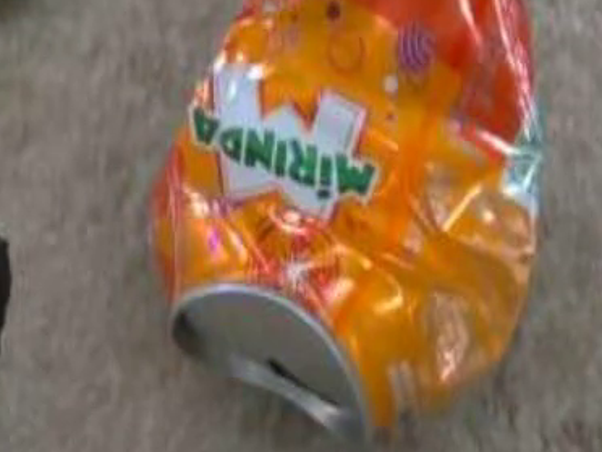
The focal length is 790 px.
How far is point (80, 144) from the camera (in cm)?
23.6
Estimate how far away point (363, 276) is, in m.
0.17
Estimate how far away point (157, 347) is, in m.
0.21
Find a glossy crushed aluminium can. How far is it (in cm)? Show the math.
Location: (348, 191)
Edge pixels: (207, 75), (533, 250)
Span in pixels = sqrt((533 - 207)^2 + (250 - 75)^2) = 370 px
Real span ≈ 8.5 cm
Distance from the camera = focal length * real span / span in pixels = 790 * 8.5 / 370 = 18.1 cm
